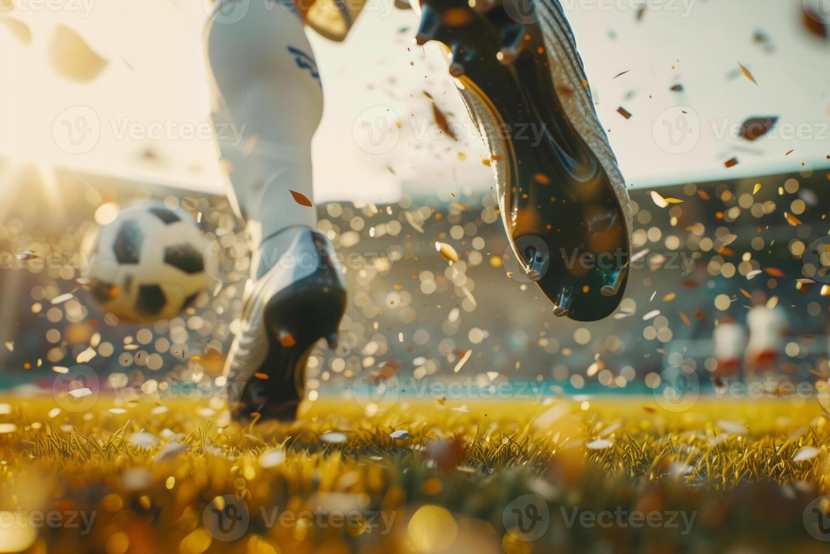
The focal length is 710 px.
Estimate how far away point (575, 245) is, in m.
0.86
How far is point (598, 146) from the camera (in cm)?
87.3
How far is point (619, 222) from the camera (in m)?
0.86
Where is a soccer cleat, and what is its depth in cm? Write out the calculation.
Position in the image: (284, 324)
Opposite edges: (250, 417), (316, 233)
Apparent span = sqrt((316 - 250)^2 + (417 - 233)^2) = 195 px
True span ≈ 25.8 cm
Distance = focal length * true span / apparent span = 710 * 25.8 / 195 = 93.9 cm
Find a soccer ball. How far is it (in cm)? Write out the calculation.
Position in the image: (146, 263)
Opposite edges: (96, 300), (197, 226)
Apparent span = sqrt((197 - 96)^2 + (300 - 226)^2) = 125 px
True span ≈ 20.8 cm
Distance = focal length * true span / apparent span = 710 * 20.8 / 125 = 118.1 cm
